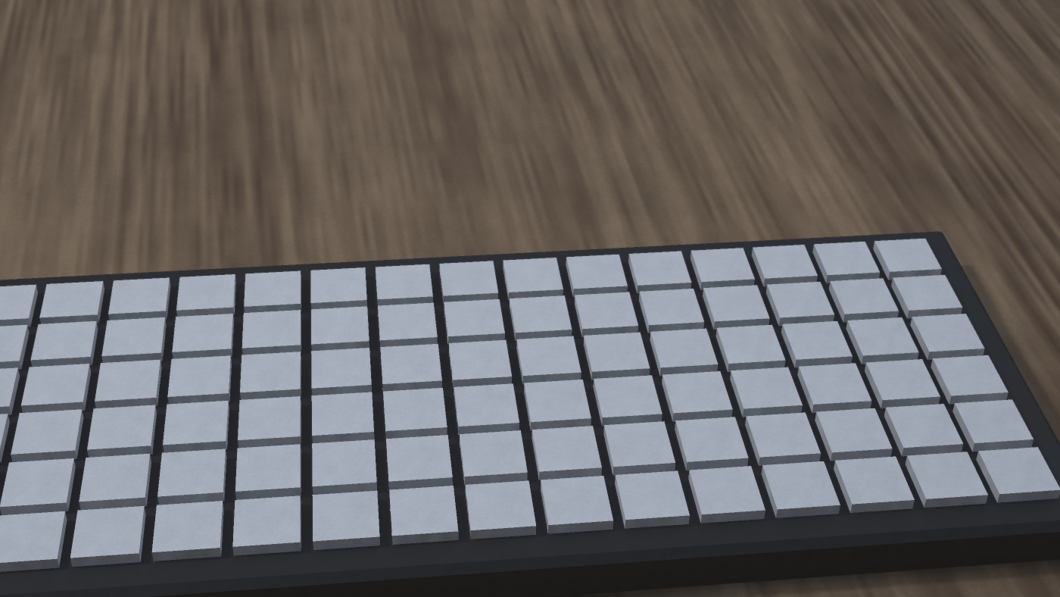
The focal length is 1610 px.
Tell me the distance from the viewpoint to the point at (522, 499). Around 399 millimetres.
From the camera's point of view, how much farther is the point at (709, 245) than the point at (695, 582)? Just about 97 millimetres.
Need the farther of the point at (919, 489) and the point at (954, 238) from the camera. The point at (954, 238), it's more distant.
Find the depth of the point at (752, 449). The camera is 420 millimetres from the point at (752, 449).
How much distance separates the camera from the point at (543, 564)? It's roughly 387 millimetres from the lens.
Kindly provide the distance between the point at (522, 499) and the point at (543, 564). That's roughly 19 millimetres.
